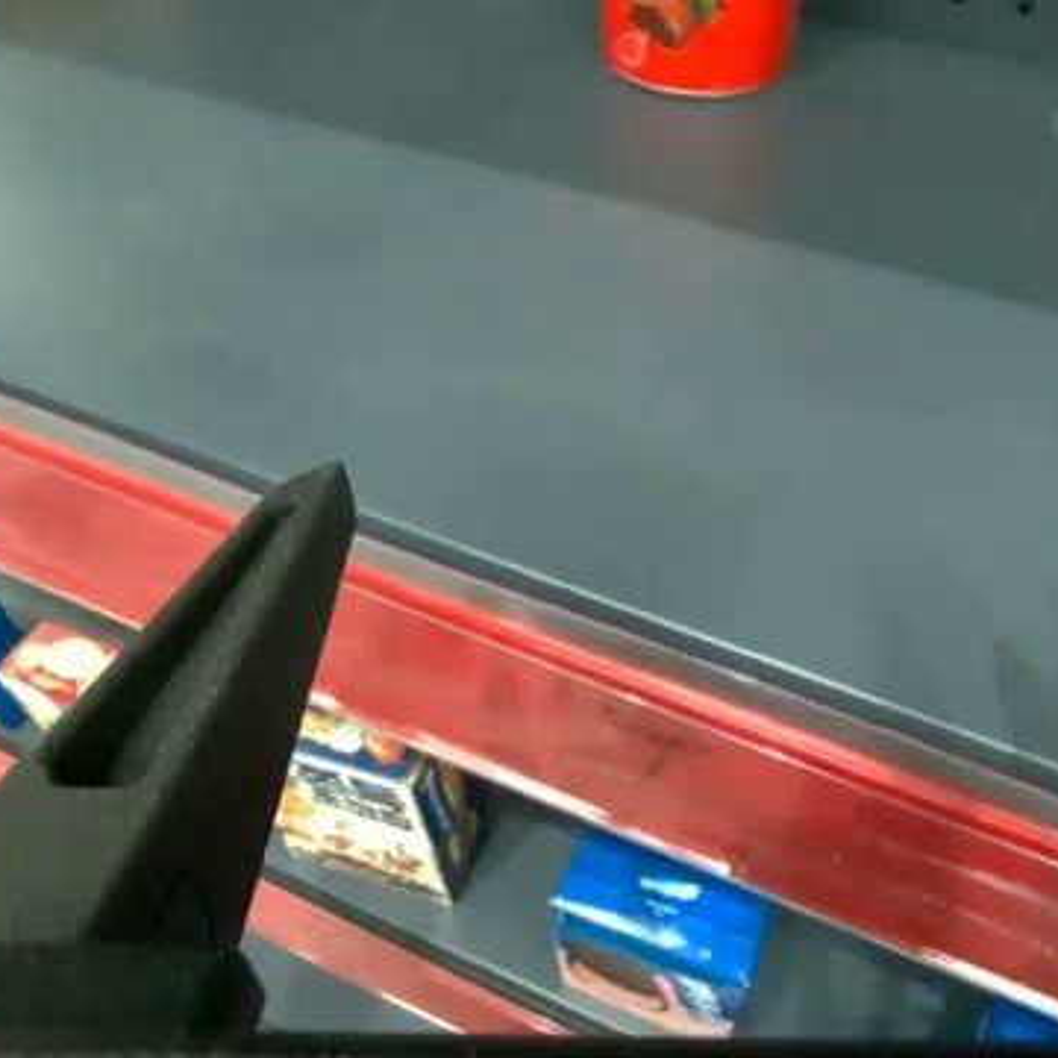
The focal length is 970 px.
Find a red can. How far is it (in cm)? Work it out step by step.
Pixel: (686, 57)
Edge pixels: (606, 48), (792, 48)
Apparent span = 792 - 606 = 186 px
Physical span ≈ 5.9 cm
Depth = focal length * physical span / apparent span = 970 * 5.9 / 186 = 30.8 cm
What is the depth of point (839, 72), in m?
0.301
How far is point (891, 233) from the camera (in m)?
0.249
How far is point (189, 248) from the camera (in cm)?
24.1
